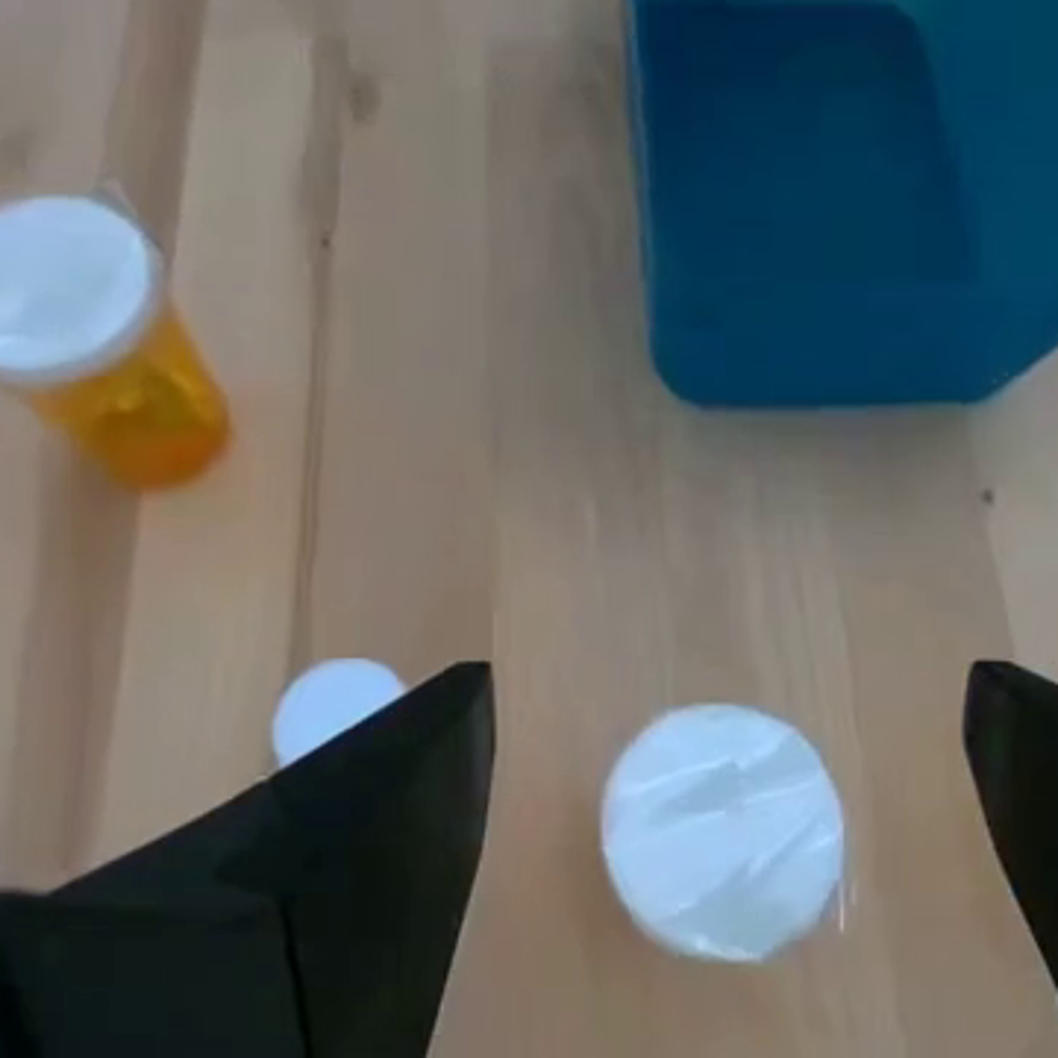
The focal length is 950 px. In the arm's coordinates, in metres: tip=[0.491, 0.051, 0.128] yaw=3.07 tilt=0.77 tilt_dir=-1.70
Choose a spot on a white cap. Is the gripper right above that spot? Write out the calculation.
White cap: at (721, 833)
Spot straight below the gripper: (675, 786)
Gap right in the picture: about 0.009 m
Gap up in the picture: about -0.008 m
Picture right, in the arm's axes = (cos(yaw), sin(yaw)) = (cos(3.07), sin(3.07)) = (-0.997, 0.072)
Picture up, in the arm's axes = (-sin(yaw), cos(yaw)) = (-0.072, -0.997)
Move = gap right * picture right + gap up * picture up = 0.009 * (-0.997, 0.072) + (-0.008) * (-0.072, -0.997) = (-0.008, 0.009) m
Target = tip + move = (0.491, 0.051) + (-0.008, 0.009) = (0.483, 0.060) m
Length of the move = sqrt((-0.008)^2 + 0.009^2) = 0.012 m
Lined up (within 0.02 m)? 0.012 < 0.02, so yes
